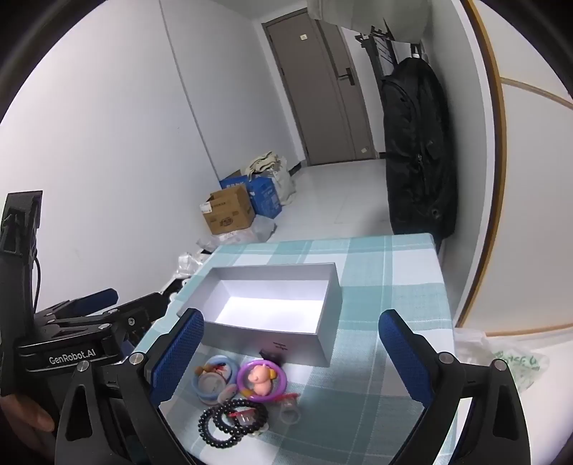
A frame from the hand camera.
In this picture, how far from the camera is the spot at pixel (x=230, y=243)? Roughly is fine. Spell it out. one hundred eighteen centimetres
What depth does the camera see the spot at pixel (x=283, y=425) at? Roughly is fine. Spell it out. sixteen centimetres
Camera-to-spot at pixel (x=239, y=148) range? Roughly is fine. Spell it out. one hundred sixty-two centimetres
